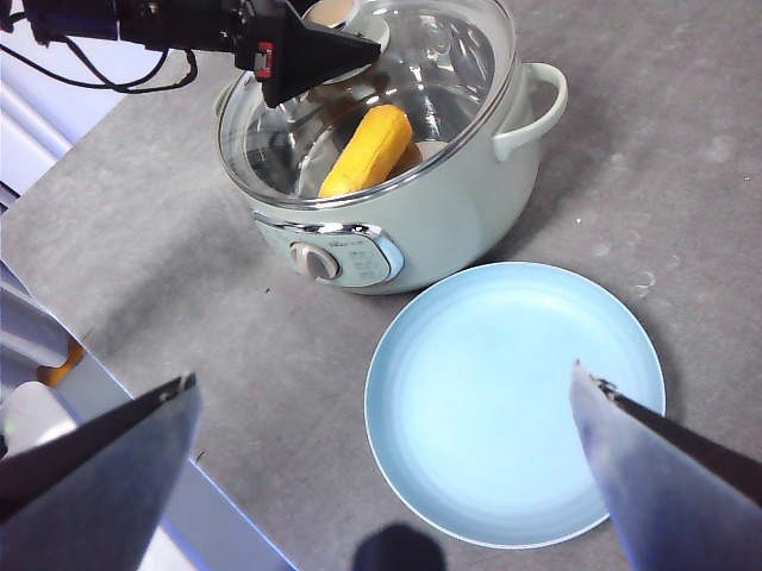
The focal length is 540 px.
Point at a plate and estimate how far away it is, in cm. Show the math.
Location: (512, 399)
Edges: (438, 530), (577, 275)
Span in the image = sqrt((577 - 438)^2 + (530 - 275)^2) = 290 px
Actual span ≈ 20.0 cm
Distance = focal length * actual span / span in the image = 540 * 20.0 / 290 = 37.2 cm
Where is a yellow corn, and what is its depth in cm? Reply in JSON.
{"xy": [367, 148], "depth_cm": 44.4}
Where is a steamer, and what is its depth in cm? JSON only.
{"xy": [417, 227], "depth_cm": 37.4}
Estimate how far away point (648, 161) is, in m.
0.451
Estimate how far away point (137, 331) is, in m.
0.545
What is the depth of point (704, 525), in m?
0.088
